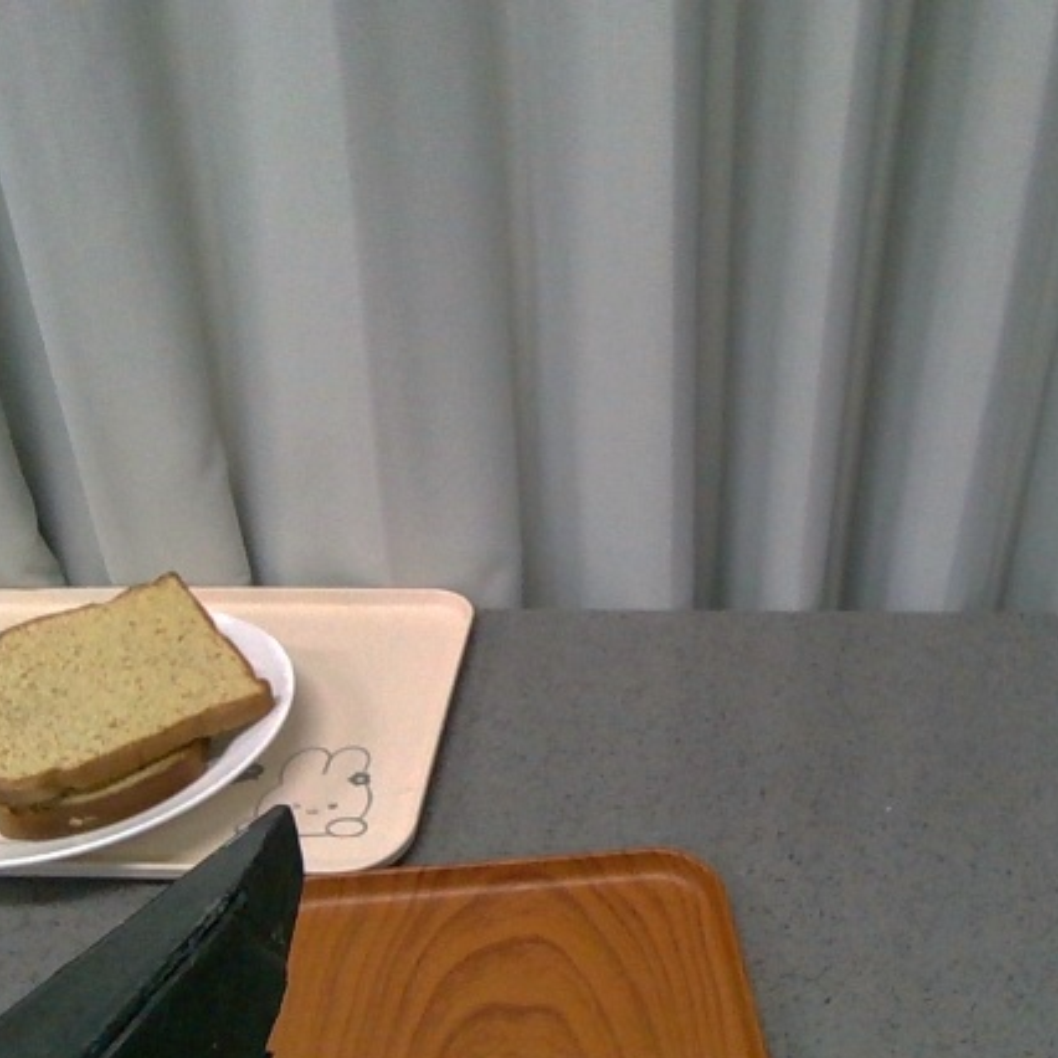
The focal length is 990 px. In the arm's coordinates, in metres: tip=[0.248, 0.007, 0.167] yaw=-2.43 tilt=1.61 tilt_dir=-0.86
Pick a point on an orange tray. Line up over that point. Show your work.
Orange tray: at (495, 1019)
Going straight down, the gripper lands: below the image
Gap right in the image ≈ -0.063 m
Gap up in the image ≈ 0.204 m
Image right, in the arm's axes = (cos(yaw), sin(yaw)) = (cos(-2.43), sin(-2.43)) = (-0.757, -0.653)
Image up, in the arm's axes = (-sin(yaw), cos(yaw)) = (0.653, -0.757)
Move = gap right * image right + gap up * image up = -0.063 * (-0.757, -0.653) + 0.204 * (0.653, -0.757) = (0.181, -0.113) m
Goal = tip + move = (0.248, 0.007) + (0.181, -0.113) = (0.429, -0.106) m
Distance to move = sqrt(0.181^2 + (-0.113)^2) = 0.213 m
Lined up before moving (within 0.02 m)? 0.213 >= 0.02, so no
